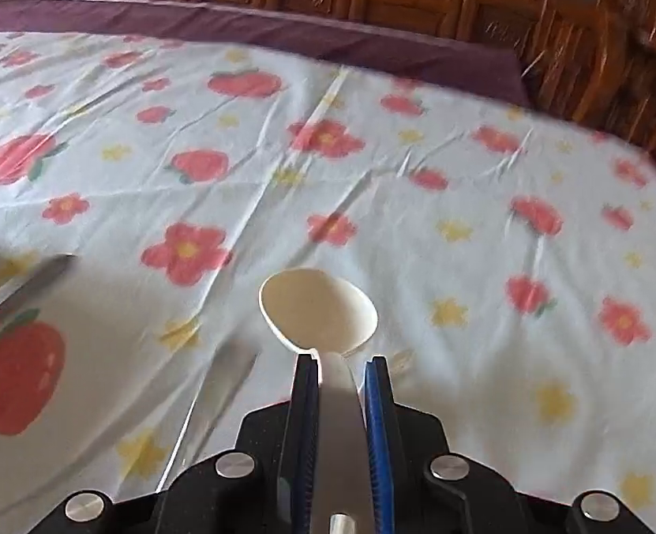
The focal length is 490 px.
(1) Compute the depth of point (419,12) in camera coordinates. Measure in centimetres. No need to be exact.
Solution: It's roughly 103 centimetres from the lens.
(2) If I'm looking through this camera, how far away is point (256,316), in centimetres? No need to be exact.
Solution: Approximately 27 centimetres.
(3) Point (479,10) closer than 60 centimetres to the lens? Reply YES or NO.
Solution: NO
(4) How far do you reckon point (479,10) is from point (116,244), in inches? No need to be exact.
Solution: I'd say 41 inches.
